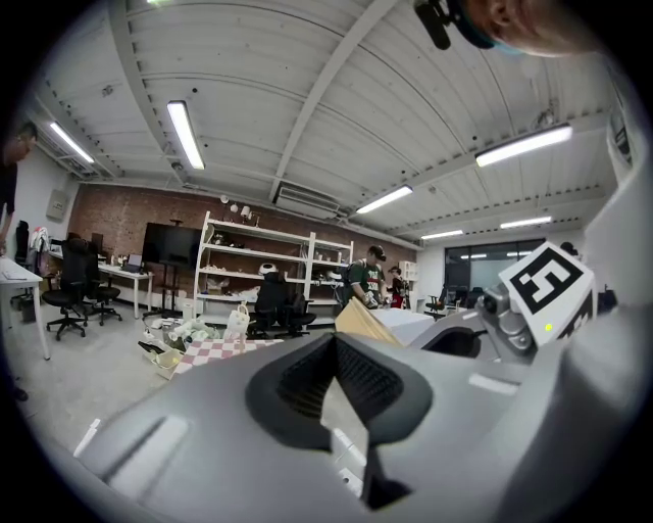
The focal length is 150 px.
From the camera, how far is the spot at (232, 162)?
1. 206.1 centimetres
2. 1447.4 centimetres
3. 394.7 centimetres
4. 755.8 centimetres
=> 1. 206.1 centimetres
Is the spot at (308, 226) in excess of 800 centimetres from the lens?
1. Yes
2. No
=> 2. No
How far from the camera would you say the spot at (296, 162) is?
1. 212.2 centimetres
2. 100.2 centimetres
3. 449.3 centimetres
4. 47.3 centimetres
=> 1. 212.2 centimetres
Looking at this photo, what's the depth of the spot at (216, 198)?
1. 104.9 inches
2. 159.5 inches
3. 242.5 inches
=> 1. 104.9 inches
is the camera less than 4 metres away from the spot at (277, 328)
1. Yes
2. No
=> 1. Yes
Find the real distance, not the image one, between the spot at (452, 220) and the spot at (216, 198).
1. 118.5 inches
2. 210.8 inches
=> 2. 210.8 inches
